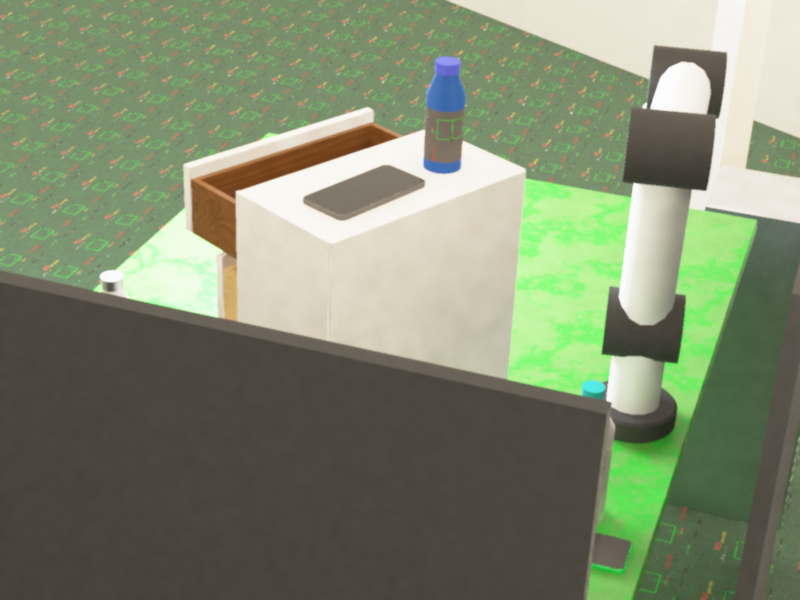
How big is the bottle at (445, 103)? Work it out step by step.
Actual size ~ 14.2 cm
Opposite edges: (441, 173), (448, 57)
Apparent size = sqrt((448 - 441)**2 + (173 - 57)**2) = 116 px
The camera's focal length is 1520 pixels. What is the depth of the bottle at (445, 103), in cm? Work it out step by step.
Distance = focal length * actual size / apparent size = 1520 * 14.2 / 116 = 186.1 cm
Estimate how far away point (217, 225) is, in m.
1.873
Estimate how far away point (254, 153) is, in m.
1.942
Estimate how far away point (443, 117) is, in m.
1.833
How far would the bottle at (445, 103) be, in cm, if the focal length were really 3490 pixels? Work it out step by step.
Distance = focal length * actual size / apparent size = 3490 * 14.2 / 116 = 427.2 cm
